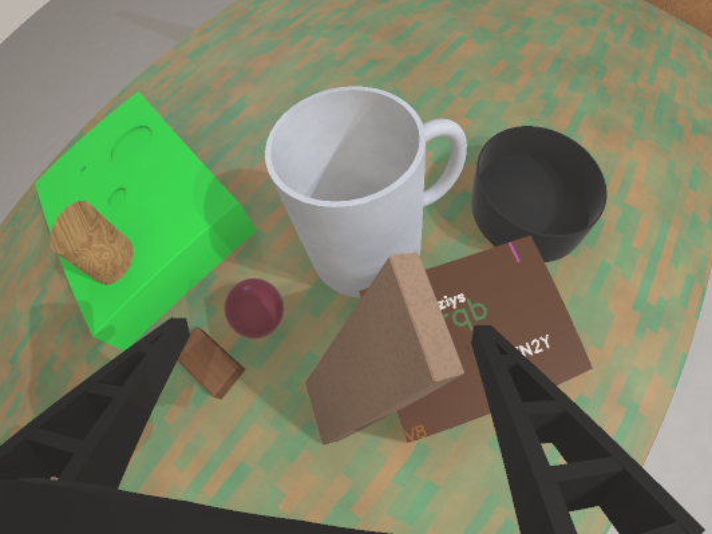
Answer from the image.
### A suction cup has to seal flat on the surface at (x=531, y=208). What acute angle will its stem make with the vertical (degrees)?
0

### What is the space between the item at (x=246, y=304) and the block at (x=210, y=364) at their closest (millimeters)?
16

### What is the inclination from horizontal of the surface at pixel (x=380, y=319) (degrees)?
66

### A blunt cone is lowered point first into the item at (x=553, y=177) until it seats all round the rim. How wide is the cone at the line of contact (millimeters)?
93

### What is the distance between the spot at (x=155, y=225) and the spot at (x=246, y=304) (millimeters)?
101

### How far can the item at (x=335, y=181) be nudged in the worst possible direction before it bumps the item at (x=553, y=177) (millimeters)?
13

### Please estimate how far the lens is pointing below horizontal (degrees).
65

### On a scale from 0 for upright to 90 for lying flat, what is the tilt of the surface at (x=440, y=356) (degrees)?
66

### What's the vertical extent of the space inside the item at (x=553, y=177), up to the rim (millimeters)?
32

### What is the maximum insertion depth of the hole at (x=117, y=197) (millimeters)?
3

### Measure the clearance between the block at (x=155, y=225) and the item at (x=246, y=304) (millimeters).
40

